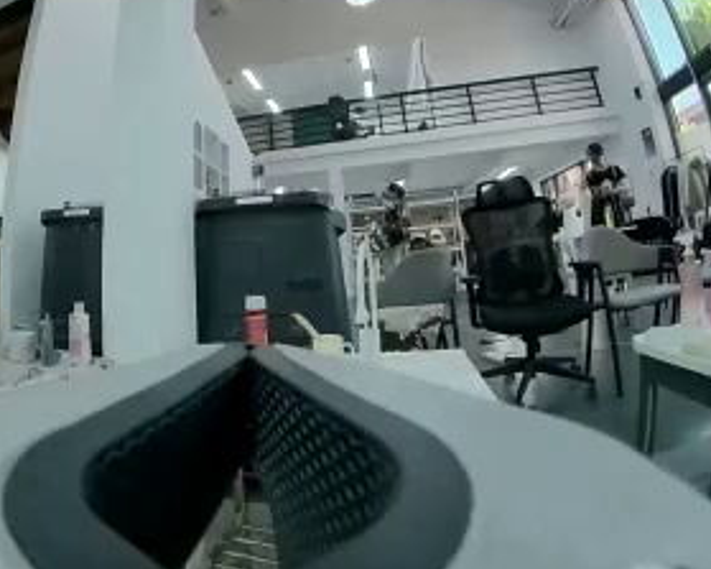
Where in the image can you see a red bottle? (256, 320)
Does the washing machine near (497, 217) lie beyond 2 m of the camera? not found
